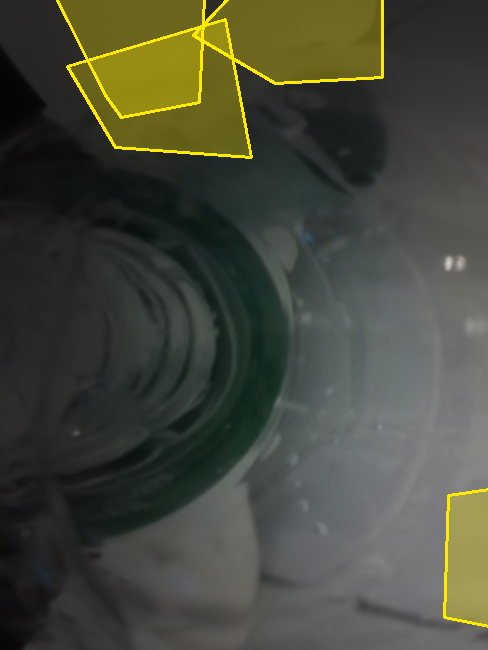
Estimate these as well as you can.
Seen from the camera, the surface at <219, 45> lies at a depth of 389 mm.
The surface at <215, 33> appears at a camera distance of 388 mm.
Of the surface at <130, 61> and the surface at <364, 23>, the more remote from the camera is the surface at <364, 23>.
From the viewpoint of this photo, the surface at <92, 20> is 335 mm away.
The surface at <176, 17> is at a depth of 370 mm.
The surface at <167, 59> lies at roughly 363 mm from the camera.
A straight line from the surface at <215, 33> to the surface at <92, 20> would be 85 mm long.
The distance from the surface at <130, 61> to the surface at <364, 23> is 224 mm.
